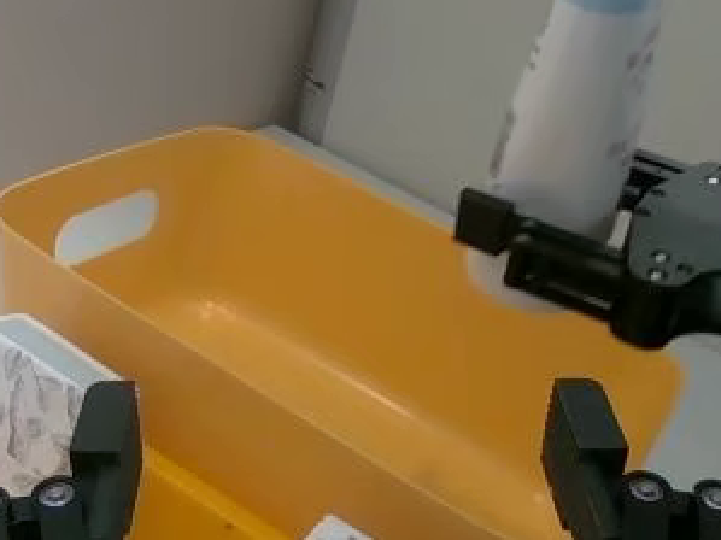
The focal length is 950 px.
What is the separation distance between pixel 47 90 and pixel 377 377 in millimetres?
278

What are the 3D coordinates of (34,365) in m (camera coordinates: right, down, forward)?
(-0.119, 0.035, 0.340)

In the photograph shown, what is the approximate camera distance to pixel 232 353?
55.0 cm

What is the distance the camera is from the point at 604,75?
28.5cm

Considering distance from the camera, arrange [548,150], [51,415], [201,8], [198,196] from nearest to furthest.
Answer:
[548,150]
[51,415]
[198,196]
[201,8]

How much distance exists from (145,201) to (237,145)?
177mm

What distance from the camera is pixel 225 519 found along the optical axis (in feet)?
1.151

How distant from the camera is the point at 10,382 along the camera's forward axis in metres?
0.342

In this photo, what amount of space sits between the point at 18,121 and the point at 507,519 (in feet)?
1.241

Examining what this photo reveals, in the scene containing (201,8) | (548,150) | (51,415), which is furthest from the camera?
(201,8)

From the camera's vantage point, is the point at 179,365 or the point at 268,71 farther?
the point at 268,71

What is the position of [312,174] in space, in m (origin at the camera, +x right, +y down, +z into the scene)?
(-0.027, -0.051, 0.518)

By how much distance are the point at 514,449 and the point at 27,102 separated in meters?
0.361

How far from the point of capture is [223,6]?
28.15 inches

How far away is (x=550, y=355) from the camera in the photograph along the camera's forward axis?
19.46 inches

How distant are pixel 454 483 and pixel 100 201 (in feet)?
0.780

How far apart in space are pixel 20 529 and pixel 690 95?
24.21 inches

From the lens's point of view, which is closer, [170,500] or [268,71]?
[170,500]

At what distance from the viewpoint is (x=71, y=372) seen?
1.113 ft

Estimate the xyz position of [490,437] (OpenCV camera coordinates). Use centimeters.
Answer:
(7.1, 9.2, 52.4)

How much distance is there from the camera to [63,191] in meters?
0.444

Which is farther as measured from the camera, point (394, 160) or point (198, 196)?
point (394, 160)

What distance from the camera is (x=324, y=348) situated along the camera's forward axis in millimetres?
543
